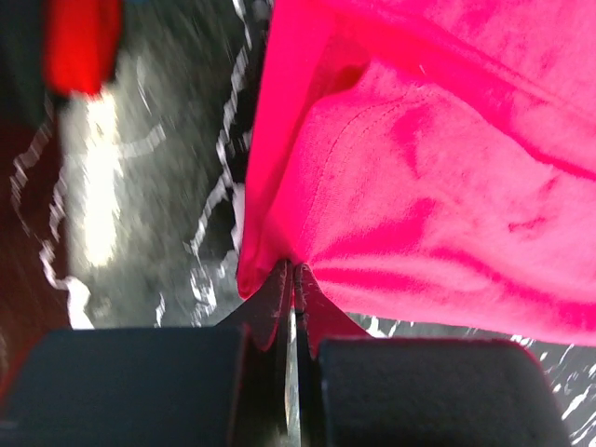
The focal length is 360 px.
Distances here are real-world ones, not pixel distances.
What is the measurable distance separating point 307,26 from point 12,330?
0.157 m

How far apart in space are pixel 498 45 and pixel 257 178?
103 millimetres

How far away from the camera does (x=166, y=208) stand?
0.132 m

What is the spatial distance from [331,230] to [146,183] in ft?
0.240

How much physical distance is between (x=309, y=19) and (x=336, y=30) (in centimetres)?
1.0

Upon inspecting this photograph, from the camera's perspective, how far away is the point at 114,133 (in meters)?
0.116

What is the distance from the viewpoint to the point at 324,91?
128 mm

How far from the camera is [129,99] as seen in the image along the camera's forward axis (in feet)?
0.370

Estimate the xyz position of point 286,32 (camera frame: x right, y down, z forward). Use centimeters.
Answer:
(-0.4, -6.2, 11.5)

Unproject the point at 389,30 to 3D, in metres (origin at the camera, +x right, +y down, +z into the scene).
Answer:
(0.031, -0.067, 0.122)

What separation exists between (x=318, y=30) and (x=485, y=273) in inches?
5.43

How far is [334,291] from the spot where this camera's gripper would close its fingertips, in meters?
0.024

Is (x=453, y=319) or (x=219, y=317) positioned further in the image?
(x=453, y=319)

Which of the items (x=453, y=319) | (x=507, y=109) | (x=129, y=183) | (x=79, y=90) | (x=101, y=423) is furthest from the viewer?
(x=453, y=319)

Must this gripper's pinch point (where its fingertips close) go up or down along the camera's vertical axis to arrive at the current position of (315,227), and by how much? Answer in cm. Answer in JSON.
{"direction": "up", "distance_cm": 1.9}

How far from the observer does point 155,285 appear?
0.478 feet

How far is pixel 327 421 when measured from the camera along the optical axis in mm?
30

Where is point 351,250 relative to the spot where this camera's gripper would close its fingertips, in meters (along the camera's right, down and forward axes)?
(0.024, -0.009, 0.008)

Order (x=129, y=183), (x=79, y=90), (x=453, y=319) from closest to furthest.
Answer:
(x=79, y=90) < (x=129, y=183) < (x=453, y=319)

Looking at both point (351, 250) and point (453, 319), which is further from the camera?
point (453, 319)

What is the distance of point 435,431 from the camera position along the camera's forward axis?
2.8cm

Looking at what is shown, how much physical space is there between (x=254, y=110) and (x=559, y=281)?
0.596ft

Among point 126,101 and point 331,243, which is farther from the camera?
point 331,243

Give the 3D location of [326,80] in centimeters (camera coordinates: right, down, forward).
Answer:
(0.9, -5.1, 12.6)

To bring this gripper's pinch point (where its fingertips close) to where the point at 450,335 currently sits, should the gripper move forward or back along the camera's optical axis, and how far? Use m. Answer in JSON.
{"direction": "forward", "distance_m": 0.056}

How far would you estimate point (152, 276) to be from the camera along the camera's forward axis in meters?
0.143

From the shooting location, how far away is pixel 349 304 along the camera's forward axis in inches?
6.70
